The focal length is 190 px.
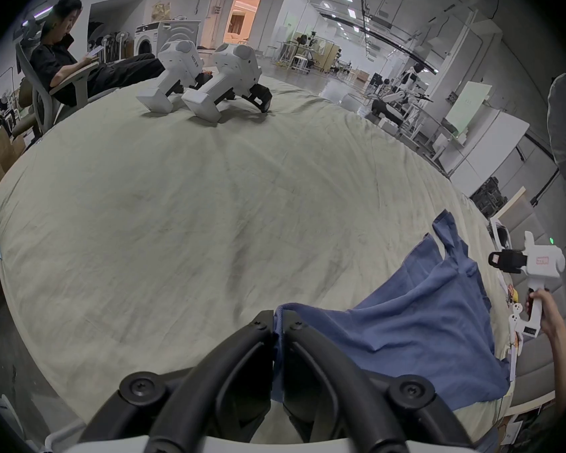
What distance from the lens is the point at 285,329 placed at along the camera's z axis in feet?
0.269

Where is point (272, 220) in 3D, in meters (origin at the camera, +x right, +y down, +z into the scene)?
(-0.013, -0.007, 0.242)

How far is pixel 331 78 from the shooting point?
173.07 inches

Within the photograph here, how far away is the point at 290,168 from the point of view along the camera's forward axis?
0.316 m

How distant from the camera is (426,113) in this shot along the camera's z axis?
2756 millimetres

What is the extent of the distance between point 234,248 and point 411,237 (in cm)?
32.0

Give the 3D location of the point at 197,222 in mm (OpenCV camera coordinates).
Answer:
(-102, -5, 214)

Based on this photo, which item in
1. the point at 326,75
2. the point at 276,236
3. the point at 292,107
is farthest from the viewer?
the point at 326,75

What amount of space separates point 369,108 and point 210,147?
170.27 inches

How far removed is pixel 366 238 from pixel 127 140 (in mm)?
469

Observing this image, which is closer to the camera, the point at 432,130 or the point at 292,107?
the point at 292,107

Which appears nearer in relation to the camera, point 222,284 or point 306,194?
point 222,284

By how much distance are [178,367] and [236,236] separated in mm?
156

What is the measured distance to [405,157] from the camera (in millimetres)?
602

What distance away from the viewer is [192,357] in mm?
133

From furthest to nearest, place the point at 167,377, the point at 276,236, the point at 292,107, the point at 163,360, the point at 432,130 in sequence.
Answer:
the point at 432,130, the point at 292,107, the point at 276,236, the point at 163,360, the point at 167,377

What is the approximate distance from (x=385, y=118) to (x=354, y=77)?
384.2cm

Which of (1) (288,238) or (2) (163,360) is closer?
(2) (163,360)

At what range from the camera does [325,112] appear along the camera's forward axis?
23.10 inches

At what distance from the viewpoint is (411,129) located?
3.250 metres

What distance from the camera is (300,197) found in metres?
0.280

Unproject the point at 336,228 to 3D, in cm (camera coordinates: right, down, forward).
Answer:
(7.7, 0.2, 26.5)

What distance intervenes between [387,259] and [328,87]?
4583 millimetres
